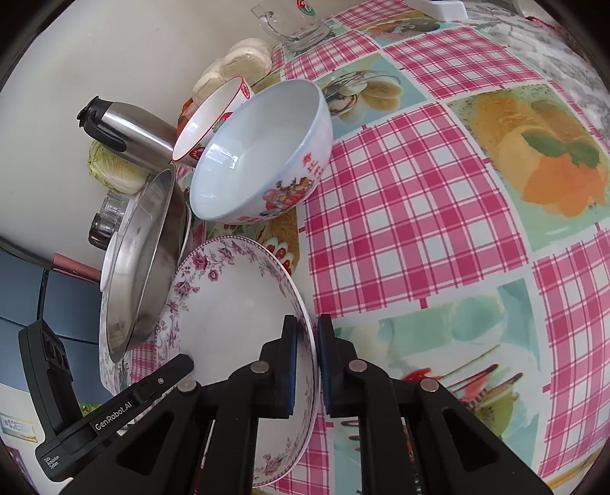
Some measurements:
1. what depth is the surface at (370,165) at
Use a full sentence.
The surface at (370,165) has a depth from the camera of 5.5 in.
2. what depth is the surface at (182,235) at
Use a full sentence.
The surface at (182,235) has a depth from the camera of 7.3 in.
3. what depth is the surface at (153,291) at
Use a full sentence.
The surface at (153,291) has a depth from the camera of 6.0 in.
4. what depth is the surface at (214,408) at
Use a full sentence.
The surface at (214,408) has a depth from the camera of 2.5 in.
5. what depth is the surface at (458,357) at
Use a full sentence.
The surface at (458,357) has a depth from the camera of 3.3 in.
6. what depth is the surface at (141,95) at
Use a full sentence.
The surface at (141,95) has a depth from the camera of 15.4 in.
